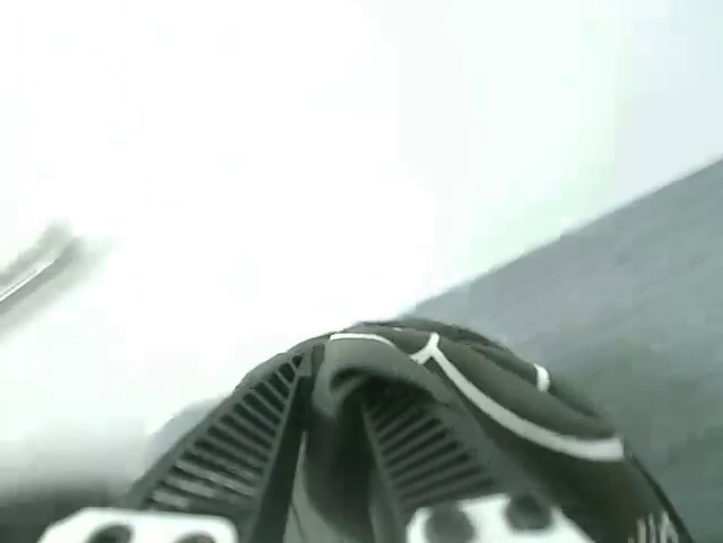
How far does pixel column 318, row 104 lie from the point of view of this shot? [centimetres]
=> 41.5 cm from the camera.
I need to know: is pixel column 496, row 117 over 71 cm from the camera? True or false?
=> false
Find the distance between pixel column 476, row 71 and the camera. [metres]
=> The camera is 0.404 m from pixel column 476, row 71.
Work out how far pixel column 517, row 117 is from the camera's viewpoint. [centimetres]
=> About 42.3 cm from the camera.
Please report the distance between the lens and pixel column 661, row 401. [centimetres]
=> About 33.3 cm from the camera.
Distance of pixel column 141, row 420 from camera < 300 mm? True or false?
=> false
